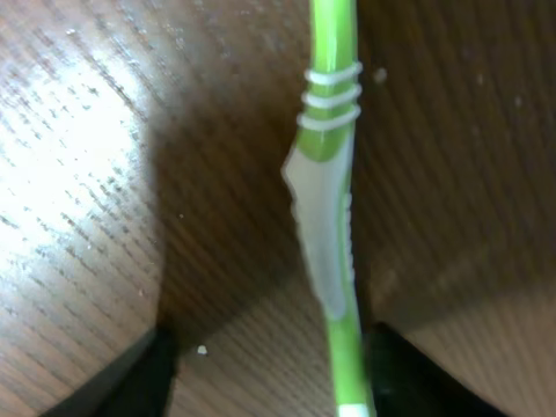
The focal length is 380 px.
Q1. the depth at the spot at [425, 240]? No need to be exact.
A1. 0.09 m.

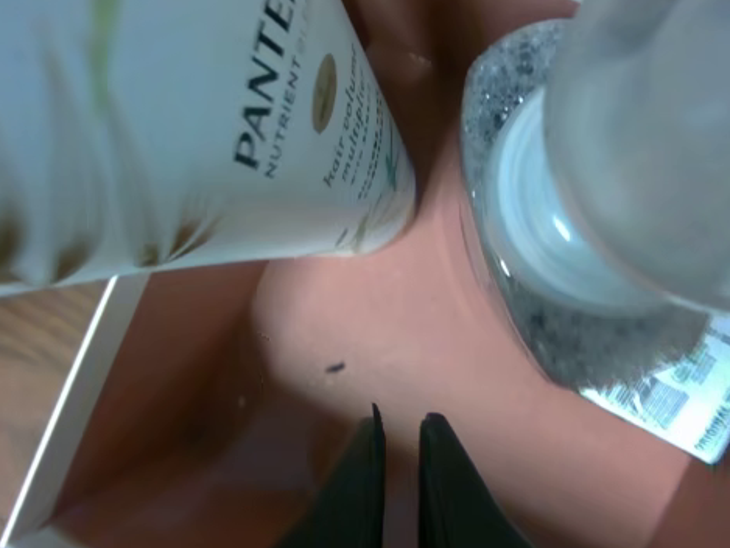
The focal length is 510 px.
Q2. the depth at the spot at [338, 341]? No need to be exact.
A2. 0.21 m.

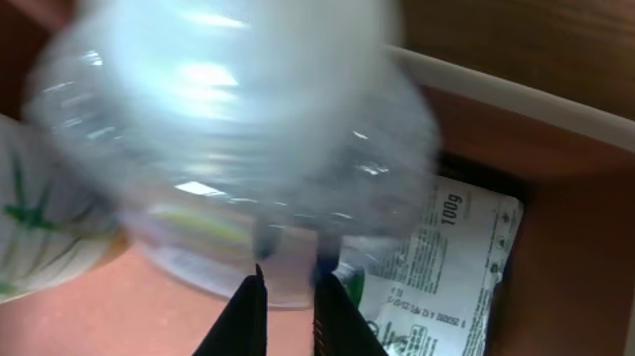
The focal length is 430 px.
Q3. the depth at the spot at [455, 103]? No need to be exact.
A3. 0.11 m.

